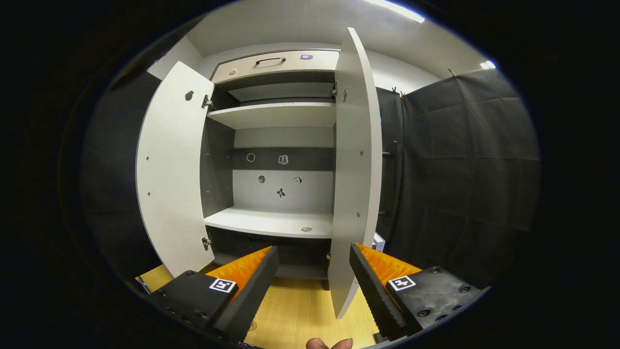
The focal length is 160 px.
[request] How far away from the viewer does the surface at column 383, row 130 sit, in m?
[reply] About 1.01 meters.
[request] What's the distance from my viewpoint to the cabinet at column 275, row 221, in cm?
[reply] 57 centimeters, roughly.
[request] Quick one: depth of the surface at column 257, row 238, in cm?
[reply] About 75 centimeters.
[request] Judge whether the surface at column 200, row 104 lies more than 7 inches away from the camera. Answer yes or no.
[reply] yes
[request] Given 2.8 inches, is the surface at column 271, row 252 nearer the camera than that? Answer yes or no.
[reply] no
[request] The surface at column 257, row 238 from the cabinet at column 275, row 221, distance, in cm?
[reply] Estimated: 29 centimeters.
